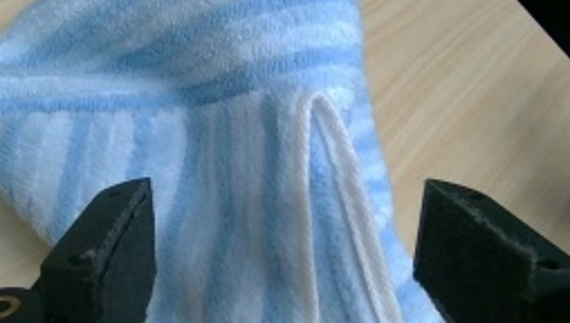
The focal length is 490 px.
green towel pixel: No green towel visible
